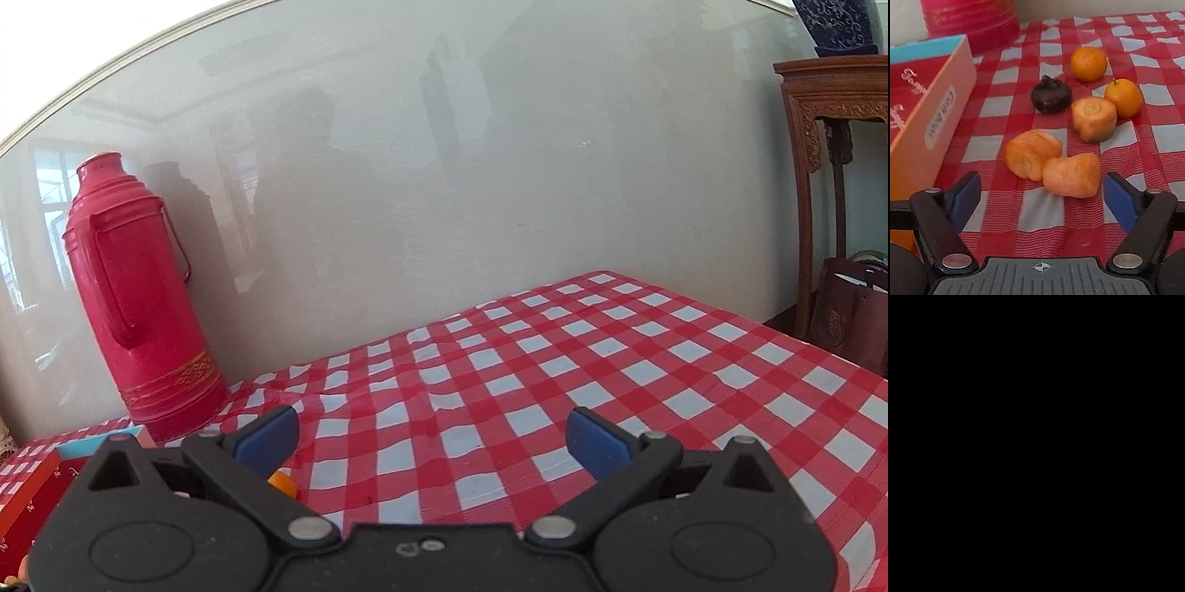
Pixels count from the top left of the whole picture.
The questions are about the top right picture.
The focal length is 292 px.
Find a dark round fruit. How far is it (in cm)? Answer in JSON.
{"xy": [1051, 95], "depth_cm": 26.6}
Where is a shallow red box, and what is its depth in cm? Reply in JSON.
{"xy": [944, 119], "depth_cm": 24.3}
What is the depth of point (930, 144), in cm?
21.1
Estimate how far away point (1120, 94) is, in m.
0.239
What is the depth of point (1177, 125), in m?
0.234
